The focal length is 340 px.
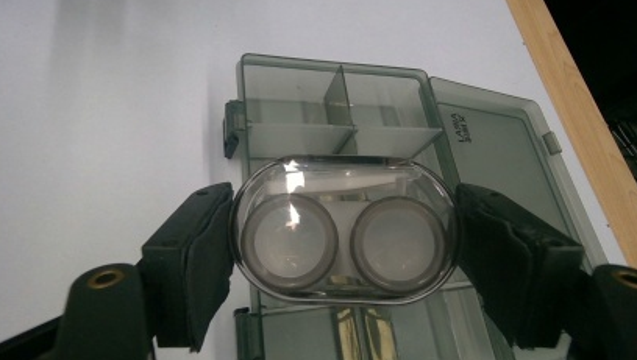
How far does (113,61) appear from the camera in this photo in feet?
0.723

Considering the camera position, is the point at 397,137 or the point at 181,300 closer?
the point at 181,300

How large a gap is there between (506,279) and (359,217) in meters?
0.035

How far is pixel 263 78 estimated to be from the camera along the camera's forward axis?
0.690ft

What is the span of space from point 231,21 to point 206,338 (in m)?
0.225

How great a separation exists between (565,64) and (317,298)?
0.461 metres

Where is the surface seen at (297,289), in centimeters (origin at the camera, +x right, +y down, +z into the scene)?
(-0.5, 2.5, 7.8)

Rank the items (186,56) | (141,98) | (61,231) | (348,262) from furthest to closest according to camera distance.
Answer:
(186,56) > (141,98) > (61,231) > (348,262)

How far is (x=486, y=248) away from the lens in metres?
0.081

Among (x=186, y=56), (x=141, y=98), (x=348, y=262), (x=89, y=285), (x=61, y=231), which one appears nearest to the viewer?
(x=89, y=285)

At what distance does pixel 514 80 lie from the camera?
331 mm

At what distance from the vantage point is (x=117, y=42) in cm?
22.7

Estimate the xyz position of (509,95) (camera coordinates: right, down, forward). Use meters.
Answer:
(0.165, -0.073, 0.295)

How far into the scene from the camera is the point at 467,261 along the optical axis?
8.9 cm

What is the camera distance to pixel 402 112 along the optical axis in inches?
10.72

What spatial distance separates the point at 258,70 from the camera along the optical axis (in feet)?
0.676

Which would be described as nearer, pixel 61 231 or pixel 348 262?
pixel 348 262

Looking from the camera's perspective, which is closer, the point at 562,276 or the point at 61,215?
the point at 562,276

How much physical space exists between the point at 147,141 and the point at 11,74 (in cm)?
8.7

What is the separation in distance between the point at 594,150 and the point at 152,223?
0.407m

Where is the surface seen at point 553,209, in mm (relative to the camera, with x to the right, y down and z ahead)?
(188, 24, 272)

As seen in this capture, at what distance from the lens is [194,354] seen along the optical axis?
172 mm

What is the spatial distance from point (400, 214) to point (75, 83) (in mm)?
222
